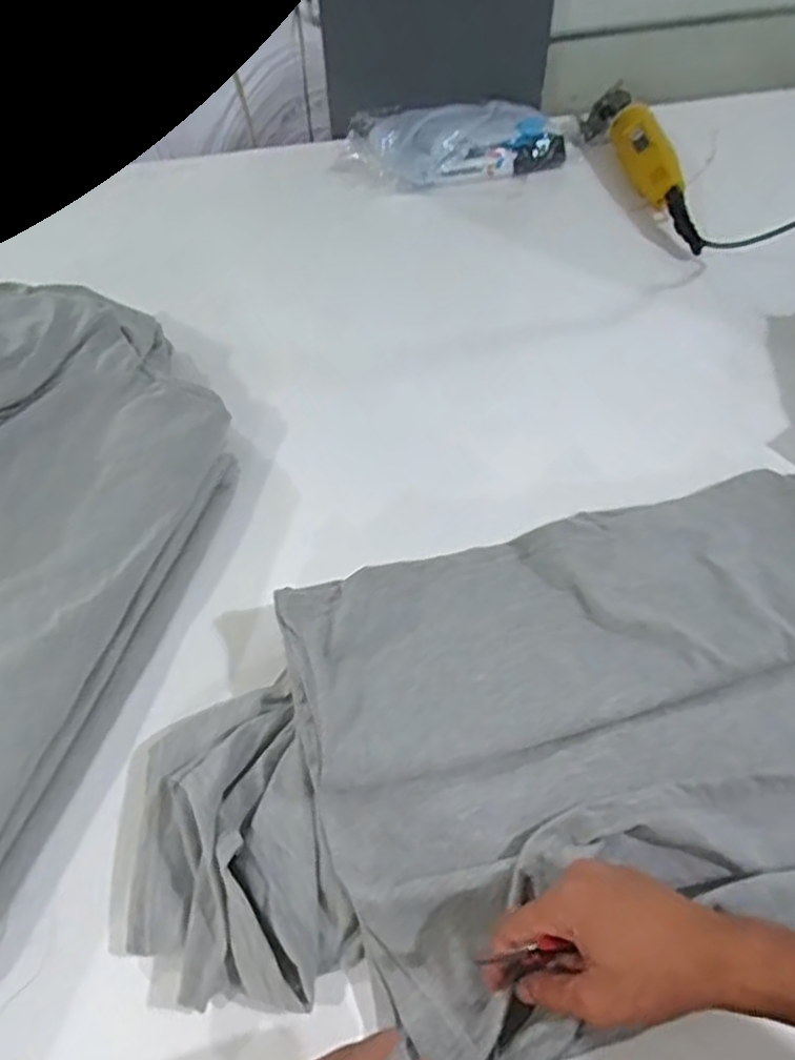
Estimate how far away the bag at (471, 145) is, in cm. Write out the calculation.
Edge pixels: (345, 159), (570, 132)
True span across the line of sight ≈ 31.7 cm
Apparent span = √((570 - 345)² + (159 - 132)²) = 227 px
Focal length ≈ 740 px
Distance from the camera = focal length × true span / apparent span = 740 × 31.7 / 227 = 103.3 cm
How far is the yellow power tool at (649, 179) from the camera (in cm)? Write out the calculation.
Edge pixels: (584, 118), (705, 244)
True span across the line of sight ≈ 23.1 cm
Apparent span = √((705 - 584)² + (244 - 118)²) = 175 px
Distance from the camera = focal length × true span / apparent span = 740 × 23.1 / 175 = 97.7 cm
